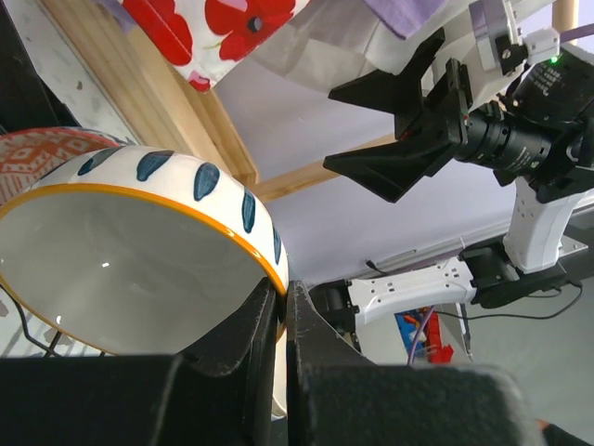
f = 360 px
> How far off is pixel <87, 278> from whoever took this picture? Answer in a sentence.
In this image, the depth of pixel <87, 278> is roughly 162 mm.
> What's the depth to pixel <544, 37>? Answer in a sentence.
The z-distance from the camera to pixel <544, 37> is 253 mm.
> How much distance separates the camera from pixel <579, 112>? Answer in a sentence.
The distance between the lens and pixel <579, 112> is 320 mm.
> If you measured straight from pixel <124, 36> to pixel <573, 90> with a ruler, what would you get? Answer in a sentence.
The distance from pixel <124, 36> to pixel <573, 90> is 428 mm.
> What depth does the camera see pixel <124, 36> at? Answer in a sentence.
As far as I can tell, pixel <124, 36> is 375 mm from the camera.
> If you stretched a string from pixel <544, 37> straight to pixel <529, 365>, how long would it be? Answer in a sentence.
distance from pixel <544, 37> to pixel <529, 365> is roughly 2805 mm
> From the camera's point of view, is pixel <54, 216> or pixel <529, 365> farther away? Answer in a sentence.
Depth comparison of pixel <529, 365> and pixel <54, 216>: the farther is pixel <529, 365>.
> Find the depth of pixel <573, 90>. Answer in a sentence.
The distance between the camera and pixel <573, 90> comes out to 299 mm.
